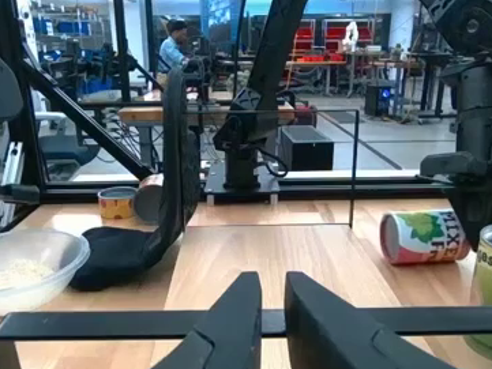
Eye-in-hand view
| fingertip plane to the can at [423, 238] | 0.37m. |
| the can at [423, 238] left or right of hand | Right. |
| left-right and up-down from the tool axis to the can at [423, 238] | Right by 0.20m / down by 0.14m. |
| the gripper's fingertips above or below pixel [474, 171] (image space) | Below. |
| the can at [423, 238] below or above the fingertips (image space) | Above. |
